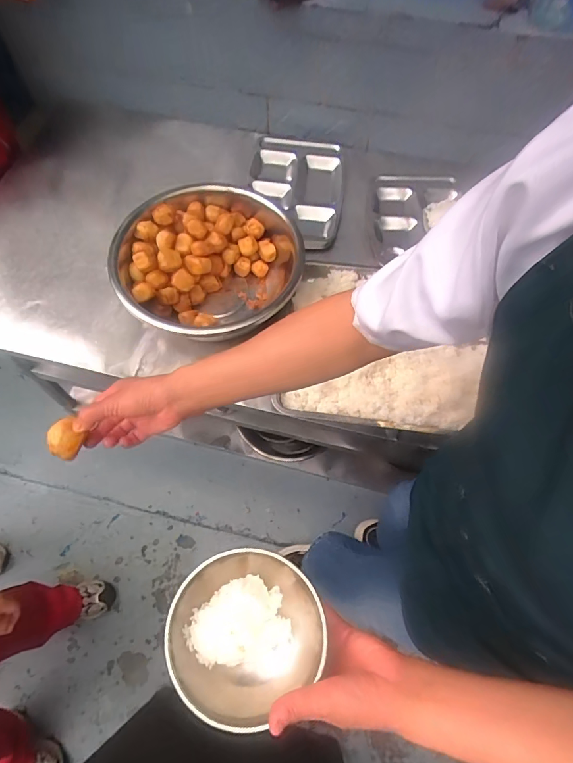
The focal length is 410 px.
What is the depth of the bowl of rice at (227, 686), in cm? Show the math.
Edge pixels: (245, 547), (245, 735)
Physical size ≈ 18.6 cm
Apparent size = 735 - 547 = 188 px
Depth = focal length * physical size / apparent size = 410 * 18.6 / 188 = 40.6 cm
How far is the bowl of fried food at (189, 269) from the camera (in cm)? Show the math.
Edge pixels: (107, 262), (304, 262)
Physical size ≈ 42.7 cm
Apparent size = 304 - 107 = 197 px
Depth = focal length * physical size / apparent size = 410 * 42.7 / 197 = 88.9 cm
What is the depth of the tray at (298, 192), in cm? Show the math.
Edge pixels: (306, 141), (306, 251)
Physical size ≈ 28.4 cm
Apparent size = 251 - 141 = 110 px
Depth = focal length * physical size / apparent size = 410 * 28.4 / 110 = 105.9 cm
